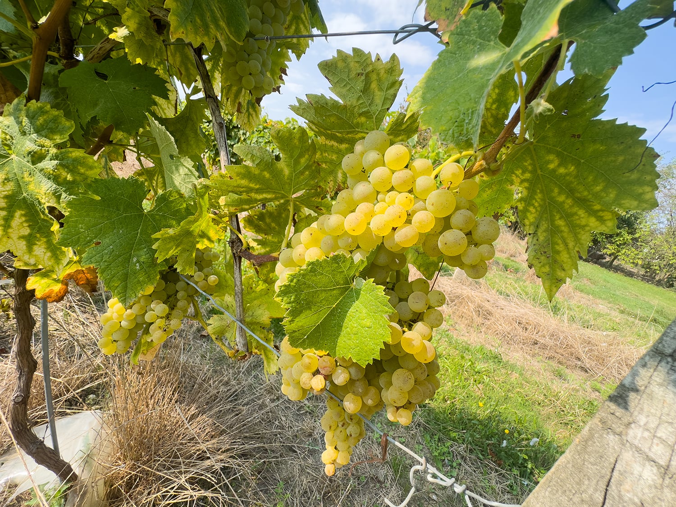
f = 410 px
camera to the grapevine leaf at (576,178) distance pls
289 millimeters.
